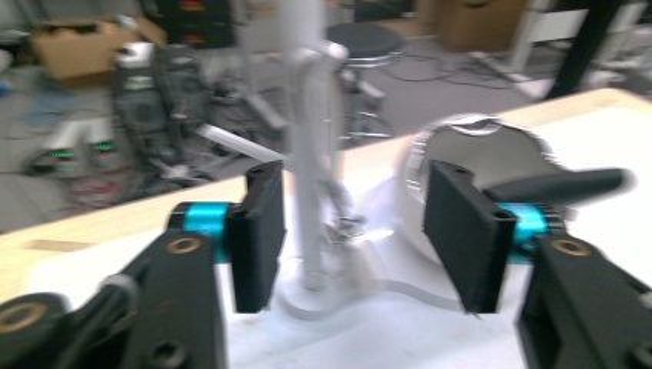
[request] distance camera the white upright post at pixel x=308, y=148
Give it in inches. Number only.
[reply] 7.0
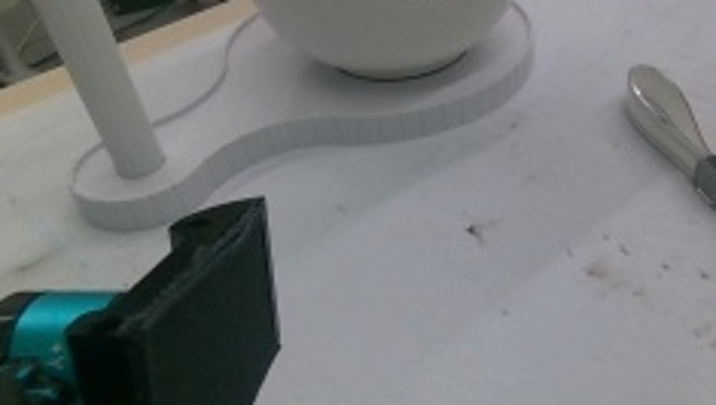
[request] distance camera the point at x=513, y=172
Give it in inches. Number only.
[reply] 11.2
